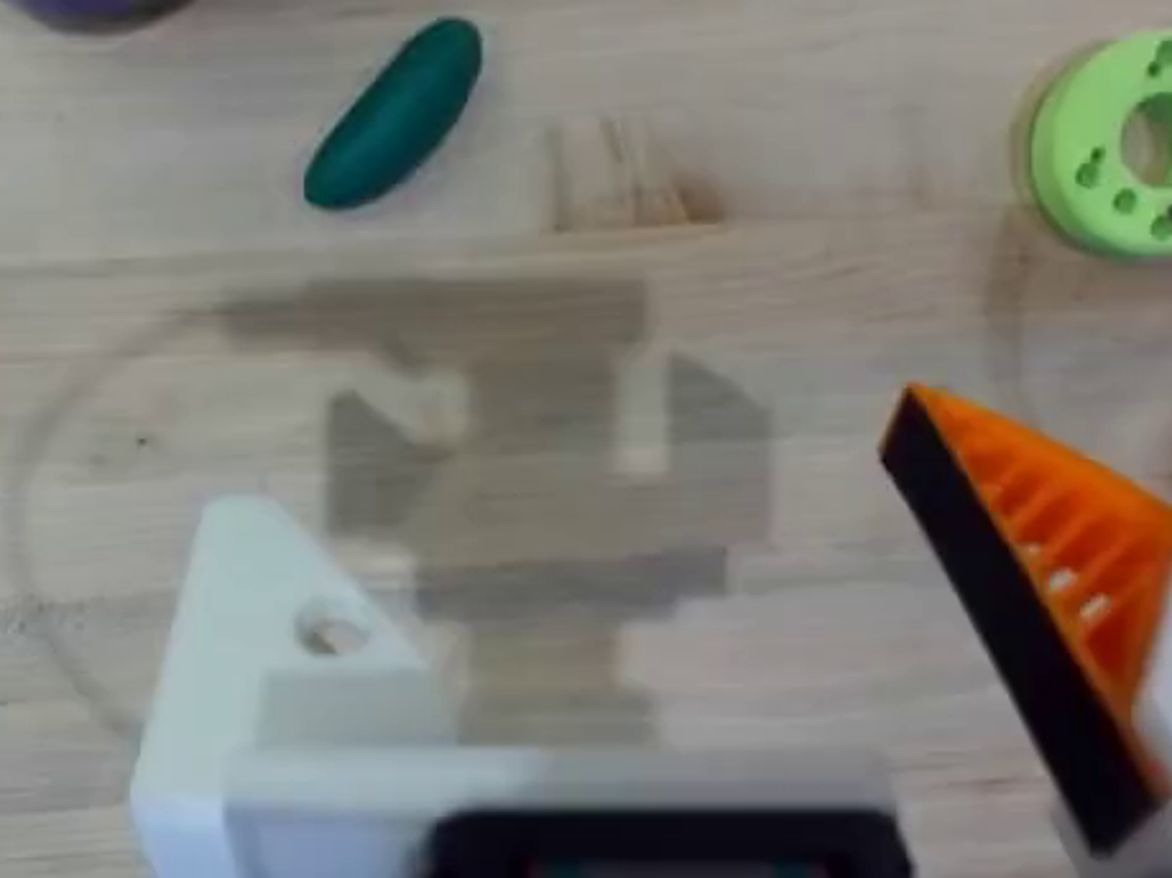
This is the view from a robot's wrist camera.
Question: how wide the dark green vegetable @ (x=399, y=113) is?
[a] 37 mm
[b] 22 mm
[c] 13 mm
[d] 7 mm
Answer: a

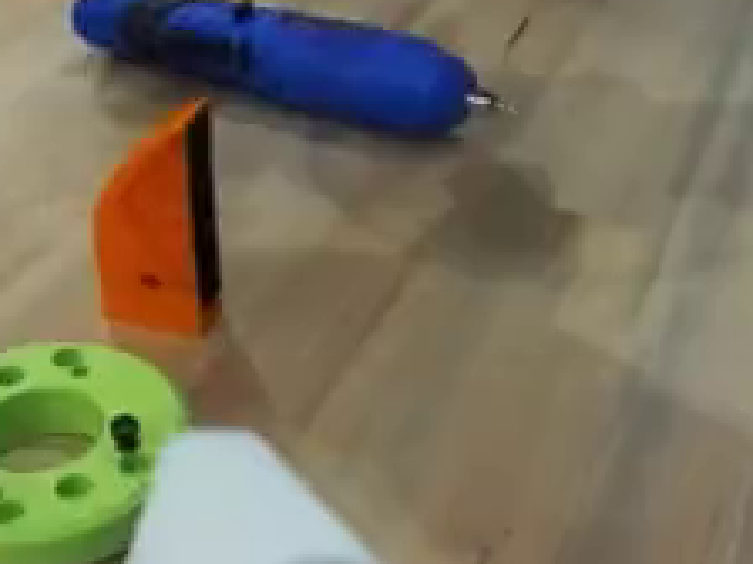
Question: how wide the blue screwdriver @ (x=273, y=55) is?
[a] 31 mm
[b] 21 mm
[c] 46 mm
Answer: c

